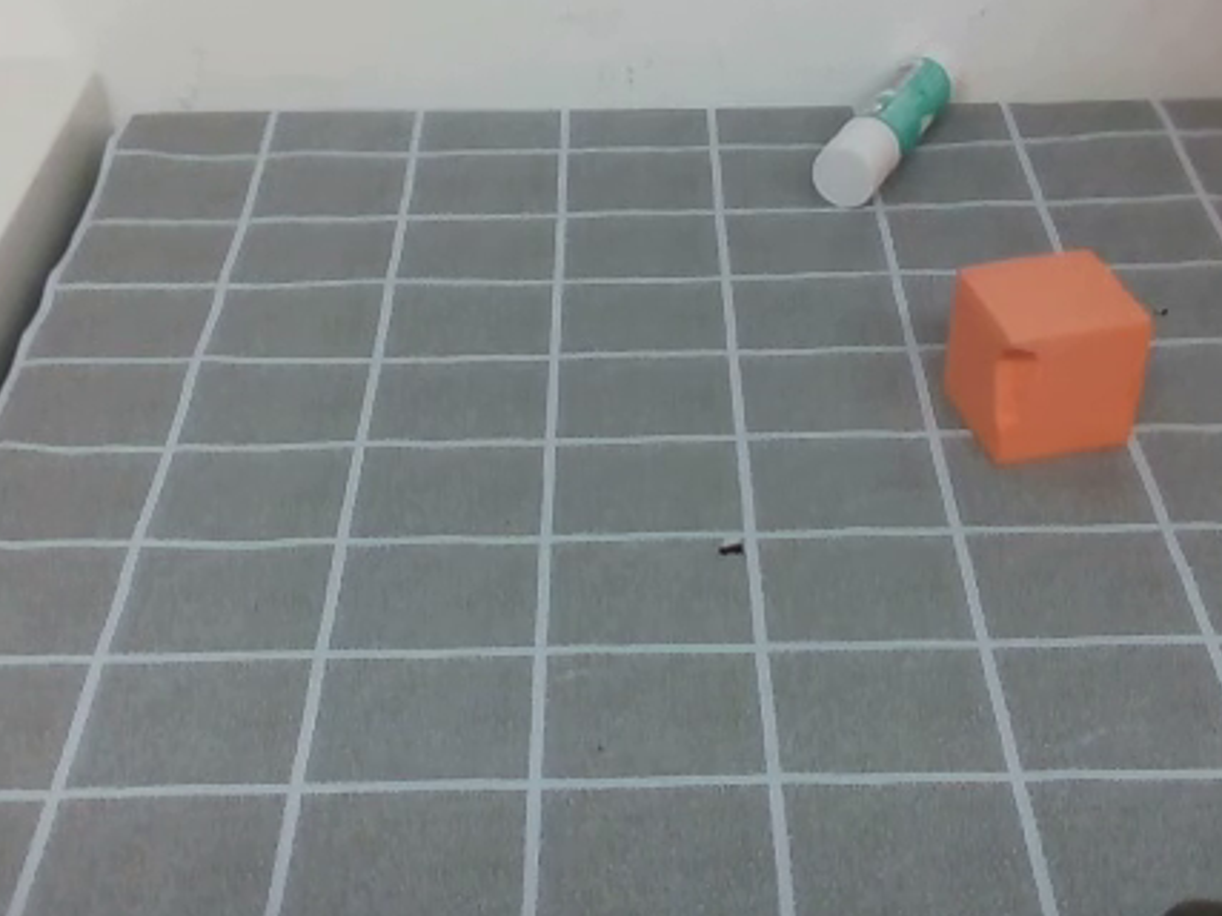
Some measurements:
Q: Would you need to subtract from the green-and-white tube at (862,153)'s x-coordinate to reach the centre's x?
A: Yes.
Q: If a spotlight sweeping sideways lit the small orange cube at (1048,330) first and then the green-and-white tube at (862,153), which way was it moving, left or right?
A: Left.
